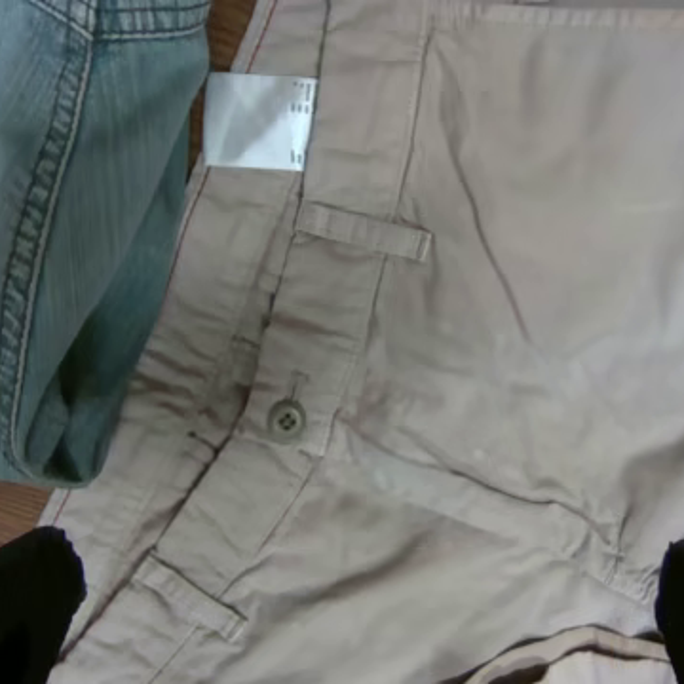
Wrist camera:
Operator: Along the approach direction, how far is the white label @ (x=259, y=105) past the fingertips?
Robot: Roughly 0.196 metres ahead of the tips.
